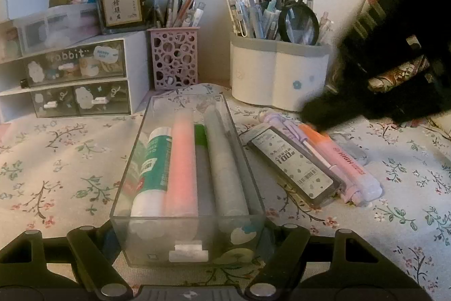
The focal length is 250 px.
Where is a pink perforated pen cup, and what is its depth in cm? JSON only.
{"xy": [174, 47], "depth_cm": 33.7}
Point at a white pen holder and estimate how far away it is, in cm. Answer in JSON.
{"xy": [270, 73], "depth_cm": 28.0}
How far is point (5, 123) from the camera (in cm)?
30.1
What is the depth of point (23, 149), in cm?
23.6
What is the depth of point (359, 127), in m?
0.267
